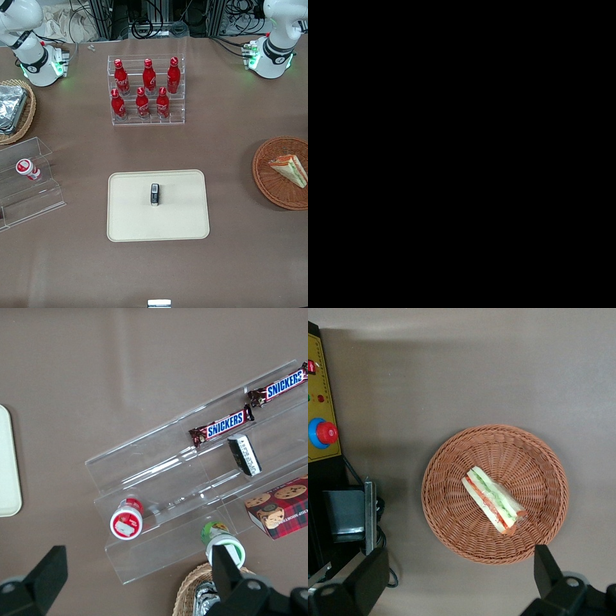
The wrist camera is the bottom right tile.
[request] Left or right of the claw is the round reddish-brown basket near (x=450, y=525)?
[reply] left
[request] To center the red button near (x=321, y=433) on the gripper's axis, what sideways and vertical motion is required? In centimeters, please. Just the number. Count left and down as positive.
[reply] 30.6, -6.1
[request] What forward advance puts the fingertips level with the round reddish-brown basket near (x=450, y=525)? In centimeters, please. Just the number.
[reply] 35.7
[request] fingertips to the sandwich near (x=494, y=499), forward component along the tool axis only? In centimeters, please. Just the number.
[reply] 28.5
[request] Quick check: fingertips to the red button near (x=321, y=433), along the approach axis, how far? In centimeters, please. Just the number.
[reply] 30.5
